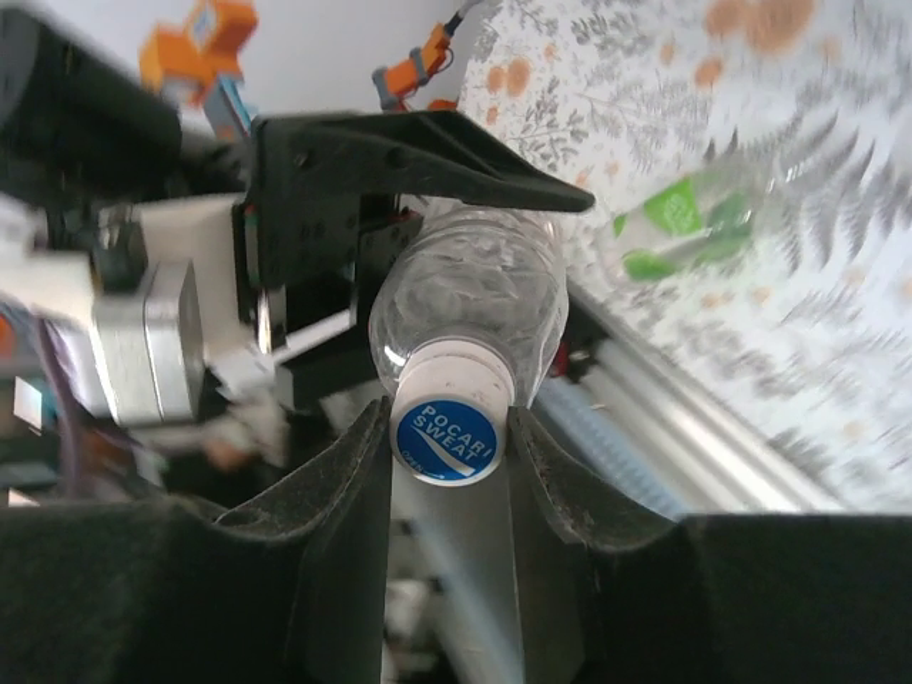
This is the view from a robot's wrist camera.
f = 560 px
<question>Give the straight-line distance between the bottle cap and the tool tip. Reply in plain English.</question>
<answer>My estimate: 0.020 meters.</answer>
